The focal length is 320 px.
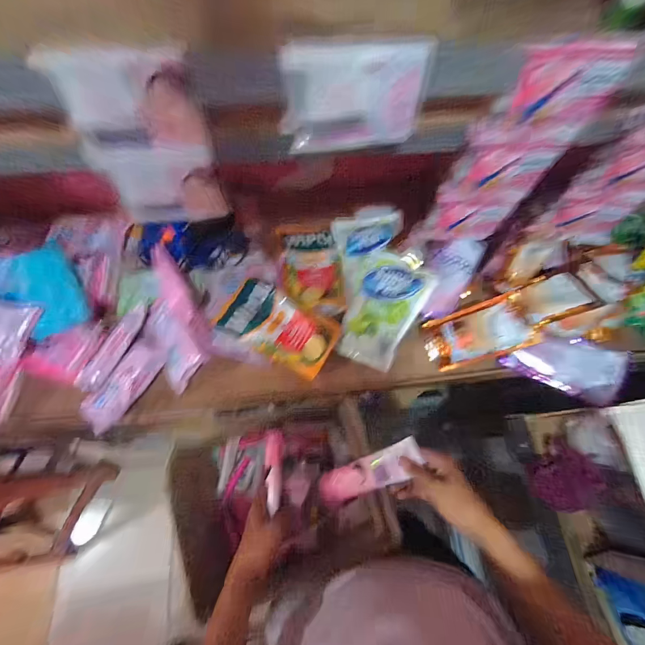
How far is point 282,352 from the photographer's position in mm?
625

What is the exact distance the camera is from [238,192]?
0.73 m

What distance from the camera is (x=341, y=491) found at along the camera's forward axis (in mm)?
495

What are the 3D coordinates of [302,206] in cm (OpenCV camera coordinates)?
(-5.0, -28.6, 79.4)

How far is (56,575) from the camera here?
46.29 inches

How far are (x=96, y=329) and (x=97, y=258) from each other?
157mm

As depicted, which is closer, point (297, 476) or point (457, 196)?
point (457, 196)

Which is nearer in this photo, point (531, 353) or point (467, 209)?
point (467, 209)

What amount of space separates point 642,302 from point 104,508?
1.80m

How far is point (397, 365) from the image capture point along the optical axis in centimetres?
71.5

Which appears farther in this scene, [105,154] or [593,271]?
[593,271]

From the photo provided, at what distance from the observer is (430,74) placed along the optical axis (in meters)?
0.27

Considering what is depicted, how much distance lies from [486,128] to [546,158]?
0.295 feet

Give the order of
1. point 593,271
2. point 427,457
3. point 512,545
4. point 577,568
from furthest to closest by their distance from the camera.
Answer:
point 593,271, point 577,568, point 427,457, point 512,545

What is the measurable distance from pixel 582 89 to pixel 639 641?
0.70m

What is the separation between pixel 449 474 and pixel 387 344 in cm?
23.6

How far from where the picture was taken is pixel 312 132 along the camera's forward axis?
0.958 ft

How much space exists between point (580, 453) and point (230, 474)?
2.295ft

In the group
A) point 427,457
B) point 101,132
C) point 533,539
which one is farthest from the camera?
point 533,539

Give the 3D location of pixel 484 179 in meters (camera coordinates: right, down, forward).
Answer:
(0.190, -0.168, 0.377)

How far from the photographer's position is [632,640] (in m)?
0.46

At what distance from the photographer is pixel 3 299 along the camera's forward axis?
575mm

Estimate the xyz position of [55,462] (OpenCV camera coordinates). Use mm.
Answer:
(-1006, 529, 1212)
